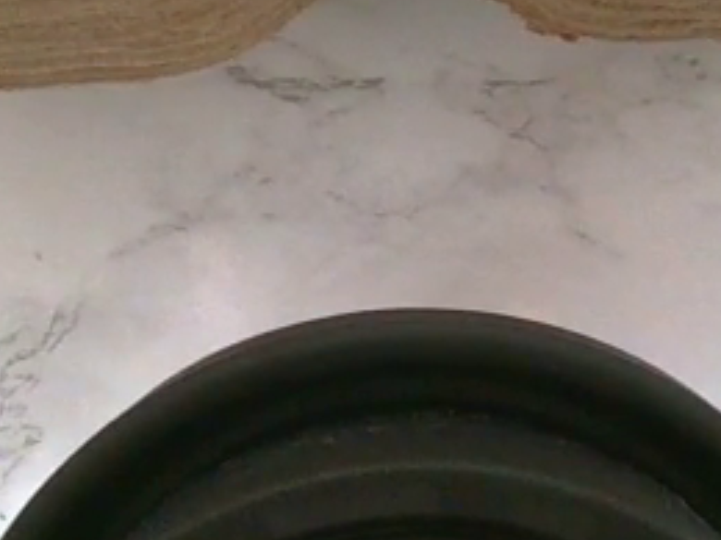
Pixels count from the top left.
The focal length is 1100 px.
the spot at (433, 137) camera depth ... 21 cm.
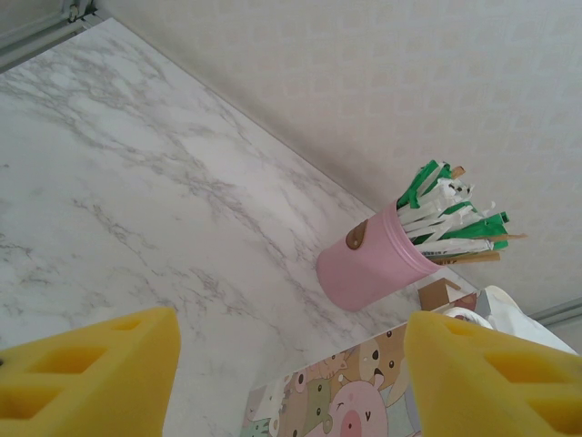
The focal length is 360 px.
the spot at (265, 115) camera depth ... 65 cm.
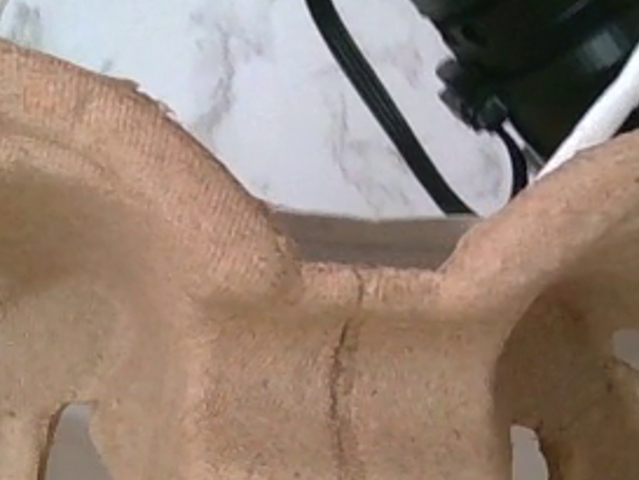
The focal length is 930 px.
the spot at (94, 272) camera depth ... 10 cm.
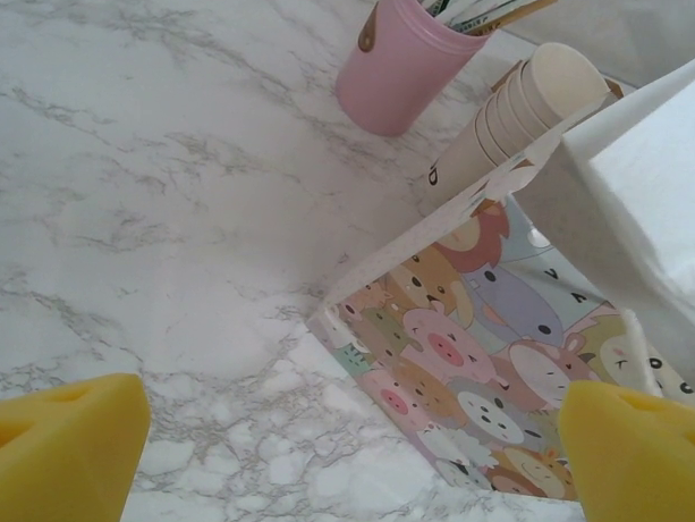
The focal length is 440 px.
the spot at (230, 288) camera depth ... 39 cm.
